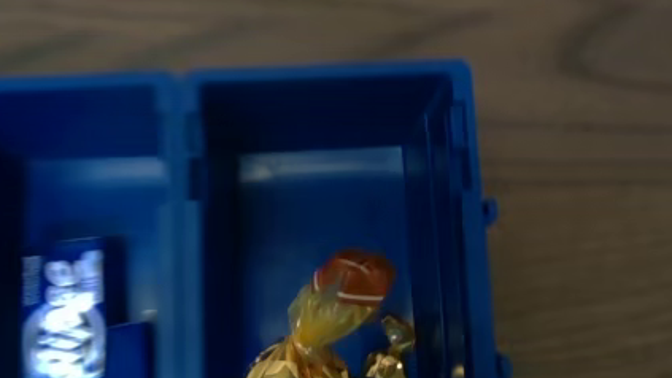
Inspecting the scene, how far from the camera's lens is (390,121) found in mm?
221

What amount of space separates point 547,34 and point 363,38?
0.10 metres

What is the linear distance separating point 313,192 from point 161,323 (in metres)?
0.11

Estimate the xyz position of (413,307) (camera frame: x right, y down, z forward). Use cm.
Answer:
(3.5, 5.4, 23.5)

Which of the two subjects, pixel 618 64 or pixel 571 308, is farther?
pixel 618 64

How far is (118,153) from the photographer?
235 millimetres

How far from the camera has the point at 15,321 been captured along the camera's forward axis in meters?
0.22

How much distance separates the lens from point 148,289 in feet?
0.75

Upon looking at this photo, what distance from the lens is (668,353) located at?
0.25 metres

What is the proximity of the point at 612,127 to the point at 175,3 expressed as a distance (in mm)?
231

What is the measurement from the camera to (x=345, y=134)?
232 mm

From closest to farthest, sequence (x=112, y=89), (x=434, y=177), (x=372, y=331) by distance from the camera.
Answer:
1. (x=112, y=89)
2. (x=434, y=177)
3. (x=372, y=331)

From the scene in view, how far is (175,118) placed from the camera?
0.17 metres

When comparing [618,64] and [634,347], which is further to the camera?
[618,64]

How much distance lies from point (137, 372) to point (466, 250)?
12.9 centimetres

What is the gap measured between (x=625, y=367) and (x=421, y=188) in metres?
0.13

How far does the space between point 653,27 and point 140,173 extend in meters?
0.27

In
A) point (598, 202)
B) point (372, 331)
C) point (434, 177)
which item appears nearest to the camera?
point (434, 177)

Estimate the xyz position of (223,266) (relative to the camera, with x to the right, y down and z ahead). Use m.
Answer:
(-0.044, 0.030, 0.201)

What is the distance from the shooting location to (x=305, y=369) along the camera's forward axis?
8.4 centimetres

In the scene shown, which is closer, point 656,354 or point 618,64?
point 656,354

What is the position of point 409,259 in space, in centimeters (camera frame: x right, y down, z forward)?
(3.4, 3.3, 24.2)

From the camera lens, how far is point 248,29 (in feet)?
0.88
